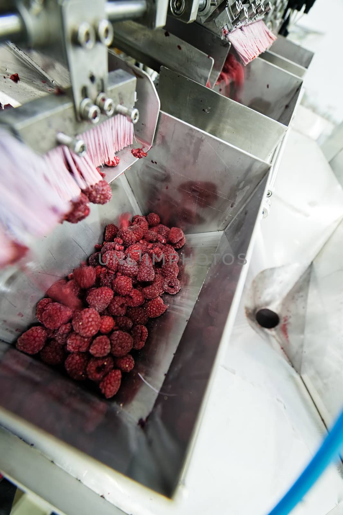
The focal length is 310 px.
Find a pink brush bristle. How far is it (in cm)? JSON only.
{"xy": [251, 40], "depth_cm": 46.0}
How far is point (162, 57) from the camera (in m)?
0.422
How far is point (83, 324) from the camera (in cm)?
32.7
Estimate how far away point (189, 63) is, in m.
0.417
